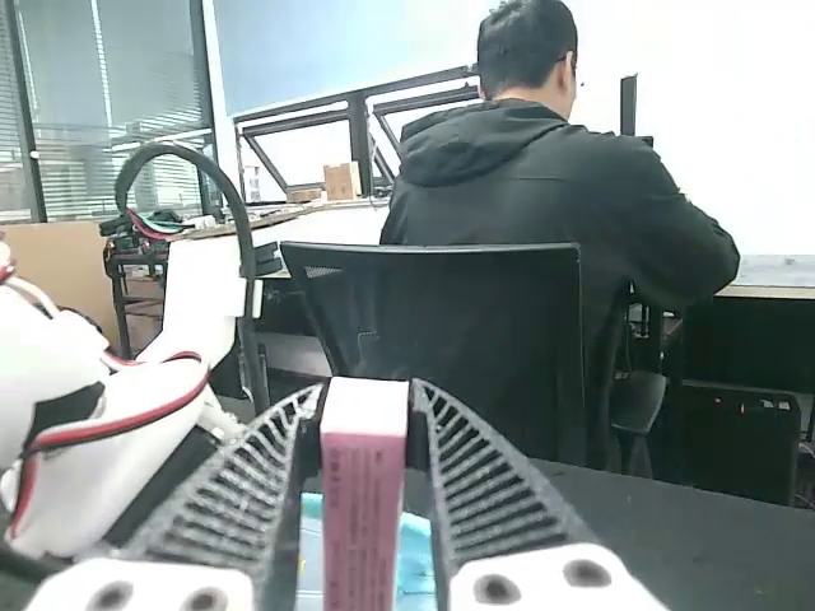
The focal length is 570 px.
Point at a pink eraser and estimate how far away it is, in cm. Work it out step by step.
Location: (363, 498)
Opposite edges: (324, 494), (402, 496)
Size in the image = √((402 − 324)² + (496 − 494)²) = 78 px
Real size ≈ 1.7 cm
Distance = focal length × real size / size in the image = 570 × 1.7 / 78 = 12.4 cm
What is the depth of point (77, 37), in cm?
315.2
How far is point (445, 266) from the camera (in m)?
0.74
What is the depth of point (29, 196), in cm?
298.4
